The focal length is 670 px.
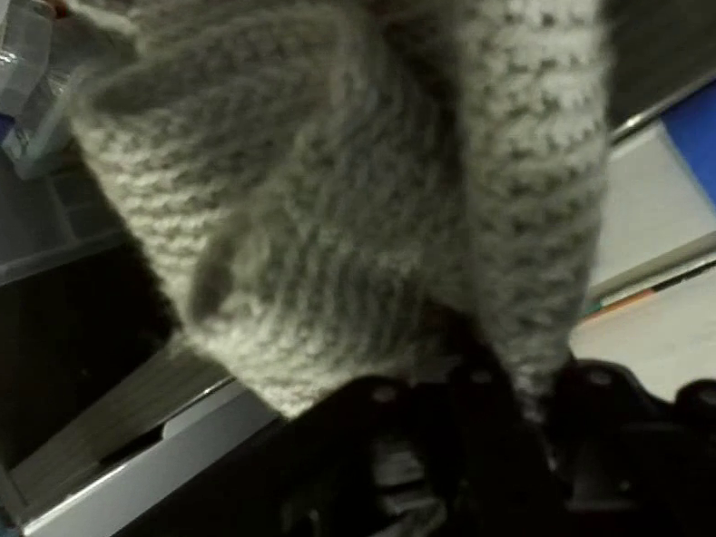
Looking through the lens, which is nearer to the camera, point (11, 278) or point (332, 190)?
point (332, 190)

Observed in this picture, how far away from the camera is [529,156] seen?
4.74 inches

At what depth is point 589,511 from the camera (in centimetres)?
9.4

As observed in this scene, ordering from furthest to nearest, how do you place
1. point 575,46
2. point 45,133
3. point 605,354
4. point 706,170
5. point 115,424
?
point 45,133
point 115,424
point 605,354
point 706,170
point 575,46

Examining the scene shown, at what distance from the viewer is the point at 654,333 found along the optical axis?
0.240 m

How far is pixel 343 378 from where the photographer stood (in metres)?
0.155

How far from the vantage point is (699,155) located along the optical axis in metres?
0.207

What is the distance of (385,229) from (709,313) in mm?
141

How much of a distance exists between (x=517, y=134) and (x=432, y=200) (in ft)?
0.099

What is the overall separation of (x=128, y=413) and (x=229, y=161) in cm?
19.2

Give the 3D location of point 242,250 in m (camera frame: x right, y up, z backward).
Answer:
(-0.026, 0.004, -0.151)

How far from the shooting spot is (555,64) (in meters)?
0.116

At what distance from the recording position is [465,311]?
0.153 m

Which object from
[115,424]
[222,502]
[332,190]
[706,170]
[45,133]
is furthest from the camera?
[45,133]

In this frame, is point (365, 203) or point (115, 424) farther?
point (115, 424)

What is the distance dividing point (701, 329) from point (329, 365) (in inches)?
5.83

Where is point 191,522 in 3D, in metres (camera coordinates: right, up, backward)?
(-0.022, -0.034, -0.088)

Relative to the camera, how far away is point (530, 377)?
0.136 m

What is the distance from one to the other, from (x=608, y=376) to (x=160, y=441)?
0.773 ft

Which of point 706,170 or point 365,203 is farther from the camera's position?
point 706,170

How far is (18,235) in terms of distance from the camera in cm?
47.2

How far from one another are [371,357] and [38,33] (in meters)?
0.287

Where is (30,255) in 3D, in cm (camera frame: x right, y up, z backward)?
(-22.8, 0.9, -47.3)
